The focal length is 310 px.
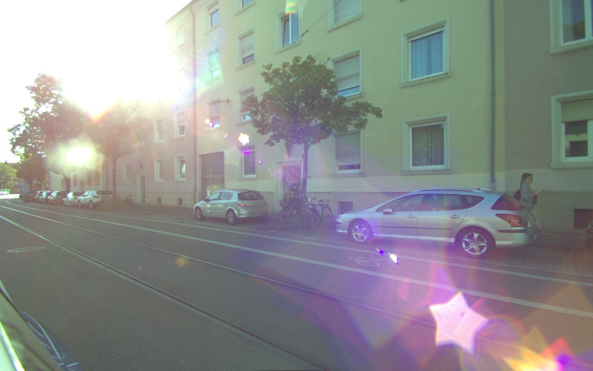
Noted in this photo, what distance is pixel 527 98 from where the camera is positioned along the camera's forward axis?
900cm

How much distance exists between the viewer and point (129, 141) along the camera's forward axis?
2466cm

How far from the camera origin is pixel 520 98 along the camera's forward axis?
910cm

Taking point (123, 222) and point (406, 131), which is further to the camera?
point (123, 222)

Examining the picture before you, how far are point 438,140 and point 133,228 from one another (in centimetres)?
1204

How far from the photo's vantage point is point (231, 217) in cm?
1266

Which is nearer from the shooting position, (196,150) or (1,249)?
(1,249)

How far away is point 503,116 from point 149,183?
81.9 feet

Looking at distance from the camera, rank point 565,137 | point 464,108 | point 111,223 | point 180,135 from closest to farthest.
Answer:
point 565,137 → point 464,108 → point 111,223 → point 180,135

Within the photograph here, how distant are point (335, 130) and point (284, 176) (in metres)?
4.87

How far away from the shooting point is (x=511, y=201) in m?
6.28

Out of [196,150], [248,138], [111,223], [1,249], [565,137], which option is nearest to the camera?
[1,249]

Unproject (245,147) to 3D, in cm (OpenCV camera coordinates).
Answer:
(-264, -207, 1756)

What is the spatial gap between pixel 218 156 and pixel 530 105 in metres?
15.9

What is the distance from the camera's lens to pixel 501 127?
941 centimetres

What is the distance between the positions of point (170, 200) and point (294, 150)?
12.9m

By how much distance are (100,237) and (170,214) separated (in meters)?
9.86

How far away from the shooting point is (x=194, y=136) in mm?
21150

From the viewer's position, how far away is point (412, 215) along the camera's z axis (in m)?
7.50

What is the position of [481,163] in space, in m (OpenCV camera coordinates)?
(6.02, -0.65, 9.77)

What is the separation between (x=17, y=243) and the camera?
8.85 metres

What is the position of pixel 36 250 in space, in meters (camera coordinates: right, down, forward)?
(-6.41, 1.62, 7.74)

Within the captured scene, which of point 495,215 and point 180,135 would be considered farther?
point 180,135
